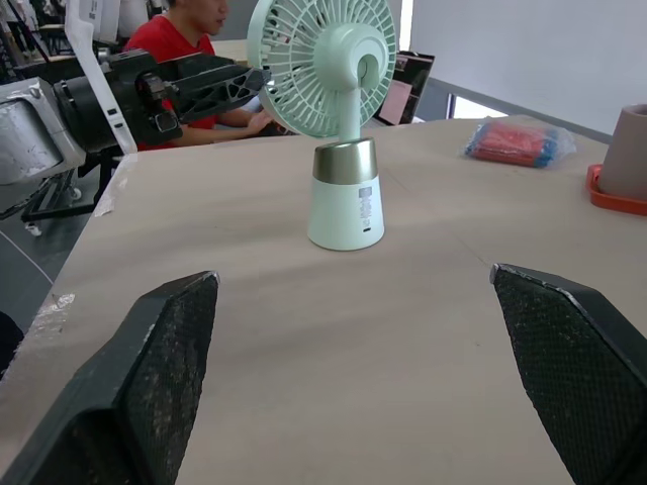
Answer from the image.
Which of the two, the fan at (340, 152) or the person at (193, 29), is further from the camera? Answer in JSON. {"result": "person"}
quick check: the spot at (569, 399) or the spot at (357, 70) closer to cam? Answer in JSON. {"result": "spot at (569, 399)"}
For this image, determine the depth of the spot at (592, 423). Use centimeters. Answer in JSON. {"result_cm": 6.7}
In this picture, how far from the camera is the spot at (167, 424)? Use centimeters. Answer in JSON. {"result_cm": 6.9}
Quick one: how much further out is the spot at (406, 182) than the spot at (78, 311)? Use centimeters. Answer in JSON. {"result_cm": 19.9}
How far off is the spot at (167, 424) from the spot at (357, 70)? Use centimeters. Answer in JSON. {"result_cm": 31.5}
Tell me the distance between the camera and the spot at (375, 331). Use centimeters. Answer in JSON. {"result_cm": 29.0}
